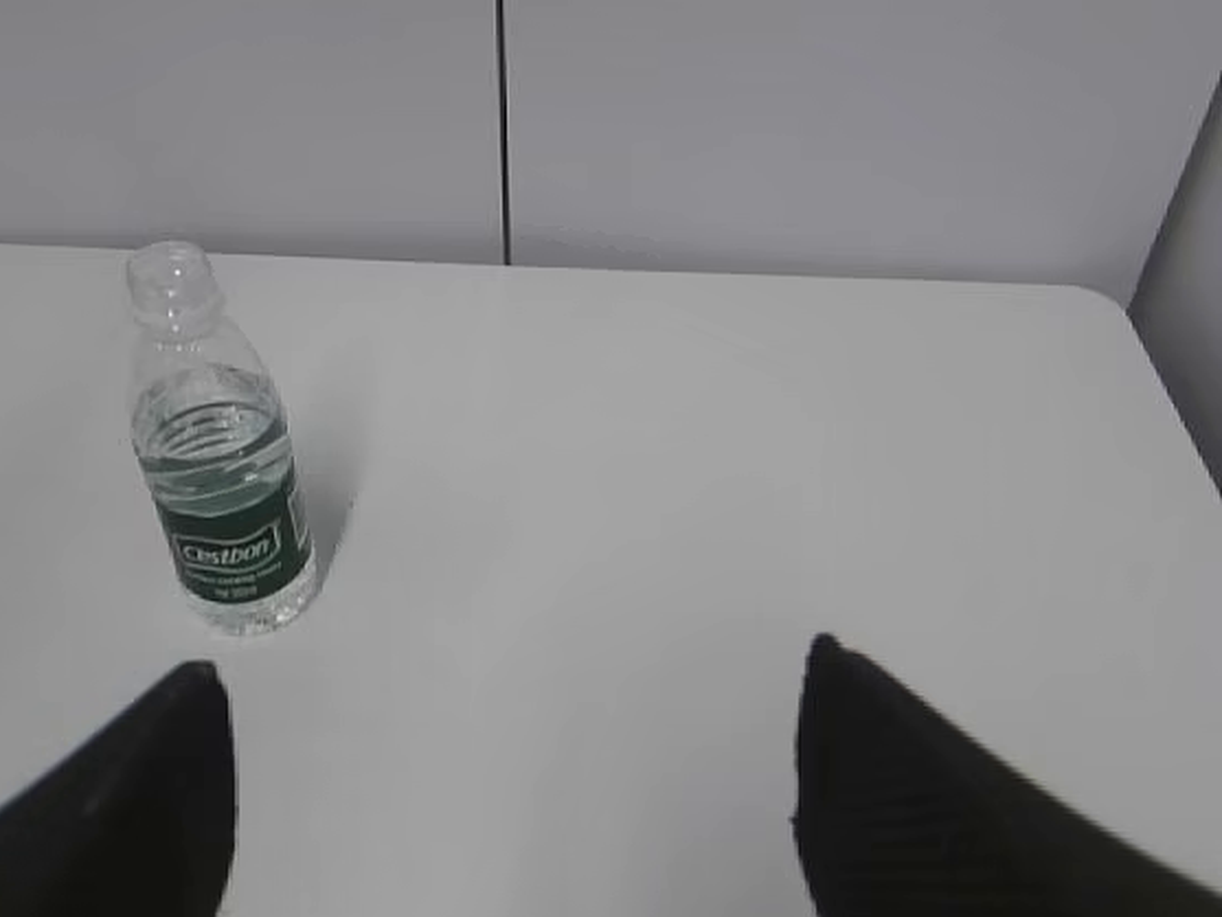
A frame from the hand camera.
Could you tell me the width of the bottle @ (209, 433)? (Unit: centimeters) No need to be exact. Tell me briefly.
A grasp on the bottle @ (209, 433) requires a jaw opening of about 6 centimeters.
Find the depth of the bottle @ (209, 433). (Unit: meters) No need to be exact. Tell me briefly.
The z-distance from the camera to the bottle @ (209, 433) is 0.41 meters.
